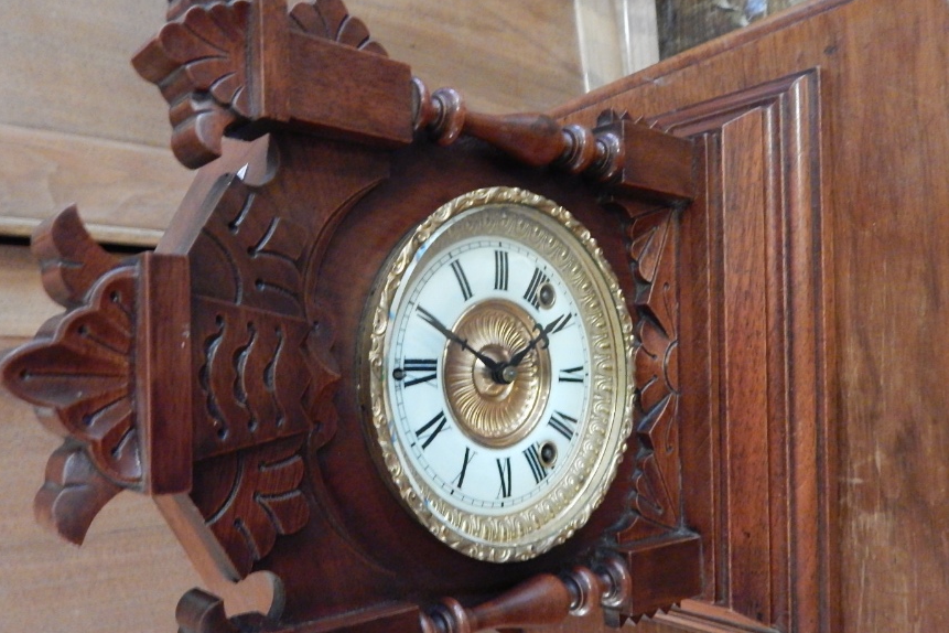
The depth of the brass center rosette is 56.0 cm.
Comparing the clock hand at (x=457, y=340) with the carved floral carving at (x=78, y=376), the object at greater depth is the clock hand.
The depth of the ornate brass dial surround is 55.4 cm.
